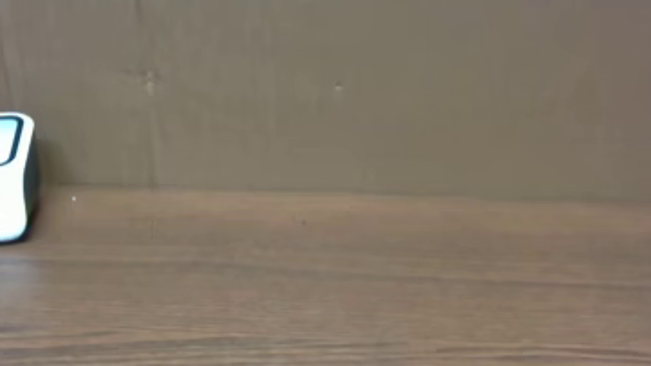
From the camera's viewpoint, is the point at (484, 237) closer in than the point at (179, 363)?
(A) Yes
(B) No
B

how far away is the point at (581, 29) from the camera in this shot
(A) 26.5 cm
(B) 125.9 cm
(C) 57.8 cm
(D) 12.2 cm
C

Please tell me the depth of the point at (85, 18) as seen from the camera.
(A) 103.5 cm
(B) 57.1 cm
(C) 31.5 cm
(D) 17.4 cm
B

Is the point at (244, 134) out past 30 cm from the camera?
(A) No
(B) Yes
B

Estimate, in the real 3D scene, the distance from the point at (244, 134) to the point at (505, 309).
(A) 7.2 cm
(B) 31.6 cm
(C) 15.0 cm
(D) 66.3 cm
B

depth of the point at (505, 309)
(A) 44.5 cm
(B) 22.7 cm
A

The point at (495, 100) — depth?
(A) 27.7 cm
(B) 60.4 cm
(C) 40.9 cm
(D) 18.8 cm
B

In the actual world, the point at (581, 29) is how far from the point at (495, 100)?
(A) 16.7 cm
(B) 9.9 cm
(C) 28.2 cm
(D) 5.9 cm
B

